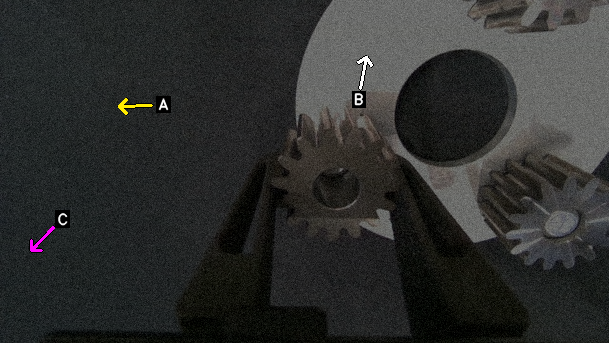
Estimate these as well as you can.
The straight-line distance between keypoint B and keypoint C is 9.0 inches.
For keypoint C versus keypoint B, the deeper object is keypoint C.
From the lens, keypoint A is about 5.9 inches away.
